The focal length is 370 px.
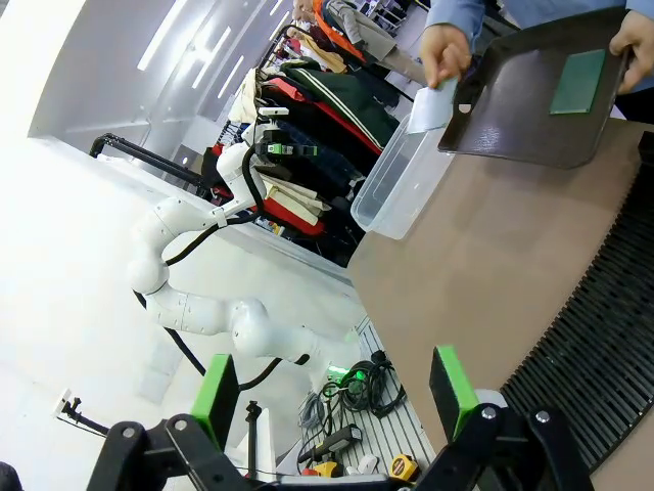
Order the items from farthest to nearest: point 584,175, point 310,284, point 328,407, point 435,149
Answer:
point 310,284, point 328,407, point 435,149, point 584,175

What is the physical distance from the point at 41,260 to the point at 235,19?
4.571m

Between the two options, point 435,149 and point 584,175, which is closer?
point 584,175

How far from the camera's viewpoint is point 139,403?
2.264 metres

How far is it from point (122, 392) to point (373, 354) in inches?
83.93

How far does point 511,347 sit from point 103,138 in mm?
2406

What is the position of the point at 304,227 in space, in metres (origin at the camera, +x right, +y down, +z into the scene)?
(-0.149, -0.165, 2.286)

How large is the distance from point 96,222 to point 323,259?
1.468 metres

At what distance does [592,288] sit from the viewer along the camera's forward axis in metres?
0.374

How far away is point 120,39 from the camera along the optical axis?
203.1 cm

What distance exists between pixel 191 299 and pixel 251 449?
0.680 meters

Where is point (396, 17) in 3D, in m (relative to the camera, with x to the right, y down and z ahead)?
(1.190, -4.068, 5.380)

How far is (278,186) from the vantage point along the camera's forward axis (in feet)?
6.766

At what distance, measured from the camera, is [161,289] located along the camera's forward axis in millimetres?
917

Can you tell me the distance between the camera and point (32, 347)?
2007 mm

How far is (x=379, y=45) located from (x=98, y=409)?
3.832 metres

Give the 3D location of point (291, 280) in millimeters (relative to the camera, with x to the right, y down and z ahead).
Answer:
(-205, 151, 2079)

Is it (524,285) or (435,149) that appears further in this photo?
(435,149)

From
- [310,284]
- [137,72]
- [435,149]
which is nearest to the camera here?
[435,149]

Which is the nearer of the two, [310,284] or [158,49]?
[310,284]

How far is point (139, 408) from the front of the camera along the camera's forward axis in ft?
7.471

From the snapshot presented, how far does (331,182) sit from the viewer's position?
2.113m

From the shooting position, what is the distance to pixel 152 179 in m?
2.141
